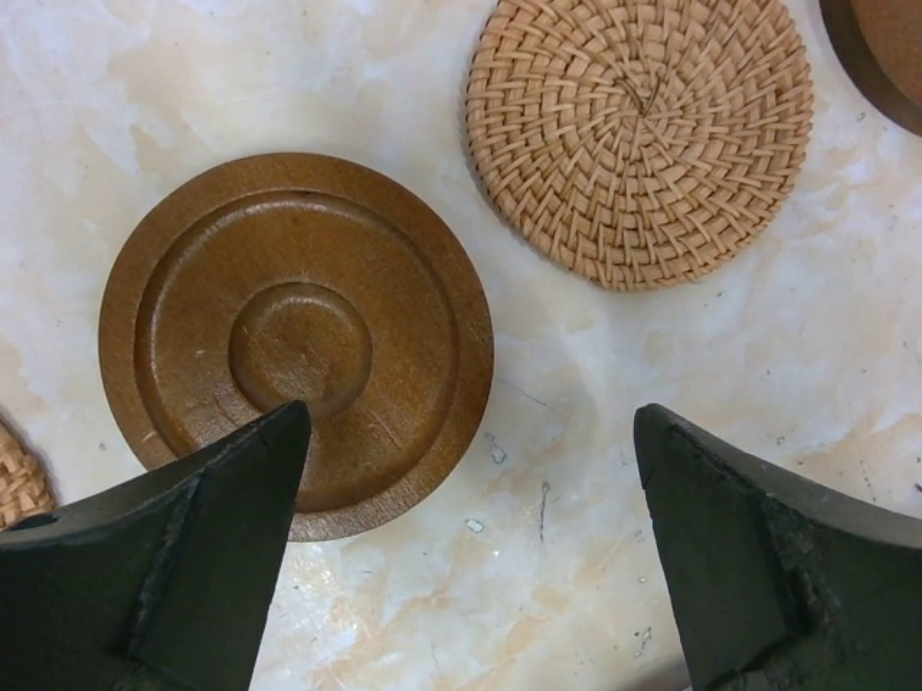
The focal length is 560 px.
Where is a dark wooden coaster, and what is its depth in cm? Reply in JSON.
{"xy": [290, 277], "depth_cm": 15.6}
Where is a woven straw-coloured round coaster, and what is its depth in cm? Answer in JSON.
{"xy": [638, 128], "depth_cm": 15.6}
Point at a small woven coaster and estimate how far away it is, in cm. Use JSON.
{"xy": [26, 497], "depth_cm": 16.5}
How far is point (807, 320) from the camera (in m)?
0.171
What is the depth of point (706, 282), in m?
0.169
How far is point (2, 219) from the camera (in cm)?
16.0
